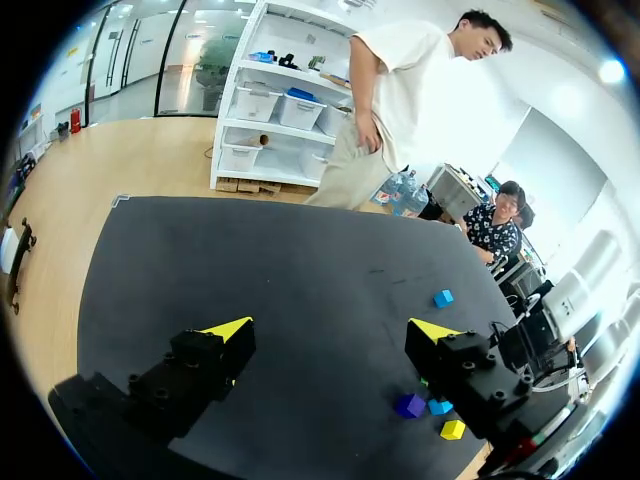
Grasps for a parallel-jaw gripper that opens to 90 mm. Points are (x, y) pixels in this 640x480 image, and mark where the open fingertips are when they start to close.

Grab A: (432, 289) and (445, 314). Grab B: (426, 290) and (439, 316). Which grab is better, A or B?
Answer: A

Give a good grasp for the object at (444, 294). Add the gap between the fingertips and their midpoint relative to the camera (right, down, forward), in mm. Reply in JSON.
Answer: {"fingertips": [[434, 287], [447, 315]], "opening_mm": 77, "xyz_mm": [258, 132, 429]}

